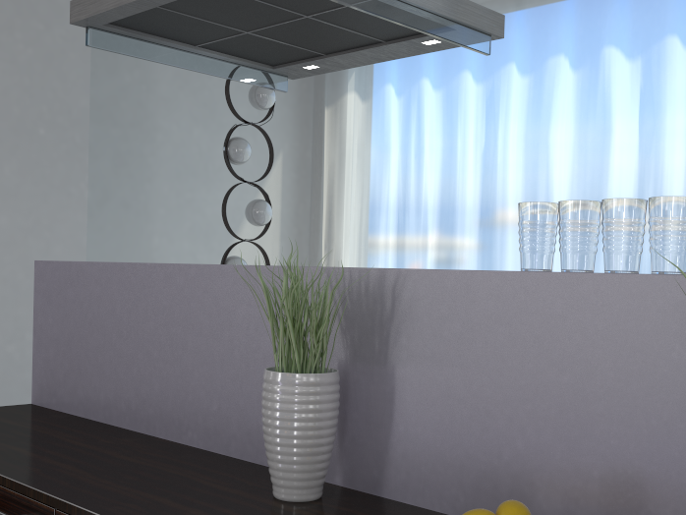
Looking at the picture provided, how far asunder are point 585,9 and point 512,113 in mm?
690

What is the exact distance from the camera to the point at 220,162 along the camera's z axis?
579 cm

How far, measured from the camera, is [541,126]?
4911 mm

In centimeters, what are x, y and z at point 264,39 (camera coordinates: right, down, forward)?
(-25, -70, 288)

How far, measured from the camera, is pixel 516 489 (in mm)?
1458

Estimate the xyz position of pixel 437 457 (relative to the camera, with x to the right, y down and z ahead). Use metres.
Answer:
(0.17, 0.37, 1.58)

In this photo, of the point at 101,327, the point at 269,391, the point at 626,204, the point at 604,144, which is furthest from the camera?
the point at 604,144

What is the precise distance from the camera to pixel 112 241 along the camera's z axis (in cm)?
524

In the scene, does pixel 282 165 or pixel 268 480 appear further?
pixel 282 165

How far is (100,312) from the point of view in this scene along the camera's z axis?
2.46 m

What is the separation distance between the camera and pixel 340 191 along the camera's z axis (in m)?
6.03

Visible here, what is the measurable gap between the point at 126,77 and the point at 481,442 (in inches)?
170

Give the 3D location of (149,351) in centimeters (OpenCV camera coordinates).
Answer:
(-50, 24, 227)

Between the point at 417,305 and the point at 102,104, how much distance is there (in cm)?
400

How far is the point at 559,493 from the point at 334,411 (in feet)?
1.49

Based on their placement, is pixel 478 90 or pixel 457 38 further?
pixel 478 90

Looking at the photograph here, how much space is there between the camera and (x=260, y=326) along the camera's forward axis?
196 centimetres

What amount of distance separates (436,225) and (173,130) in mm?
1747

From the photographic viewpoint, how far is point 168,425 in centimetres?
220

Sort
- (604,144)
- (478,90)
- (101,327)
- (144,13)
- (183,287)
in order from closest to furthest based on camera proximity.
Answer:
(183,287) < (101,327) < (144,13) < (604,144) < (478,90)

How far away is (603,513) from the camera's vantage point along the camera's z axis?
1.34 meters

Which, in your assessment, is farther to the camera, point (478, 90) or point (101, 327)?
point (478, 90)

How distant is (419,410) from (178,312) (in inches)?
31.8
